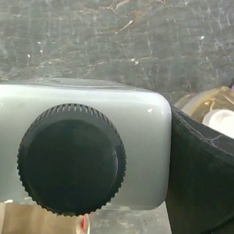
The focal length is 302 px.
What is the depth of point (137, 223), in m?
0.430
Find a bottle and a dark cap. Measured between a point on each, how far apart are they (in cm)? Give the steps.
Bottle: at (73, 108), depth ~ 9.5 cm
Dark cap: at (72, 158), depth ~ 9.1 cm
Offset across the image ~ 1.5 cm
Depth offset = 9.5 - 9.1 = 0.4 cm
Straight-line distance = sqrt(offset across the image**2 + depth offset**2) = sqrt(1.5**2 + 0.4**2) = 1.6 cm
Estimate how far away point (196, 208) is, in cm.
9.3
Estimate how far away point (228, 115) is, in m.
0.263
